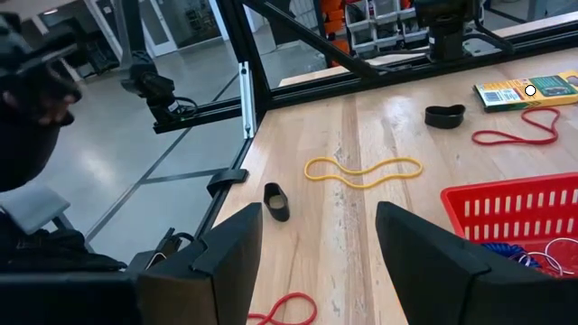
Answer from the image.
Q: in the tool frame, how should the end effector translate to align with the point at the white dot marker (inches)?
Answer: Right: 12.2 inches; up: 0.4 inches.
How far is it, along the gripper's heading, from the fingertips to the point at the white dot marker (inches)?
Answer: 12.0 inches.
